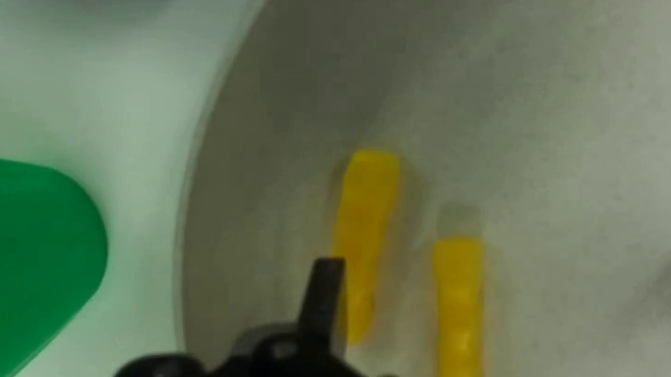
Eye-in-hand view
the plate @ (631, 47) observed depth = 15.5 cm.
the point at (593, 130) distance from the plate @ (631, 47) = 2.1 cm.
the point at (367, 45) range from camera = 16.8 cm.
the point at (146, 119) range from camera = 20.3 cm.
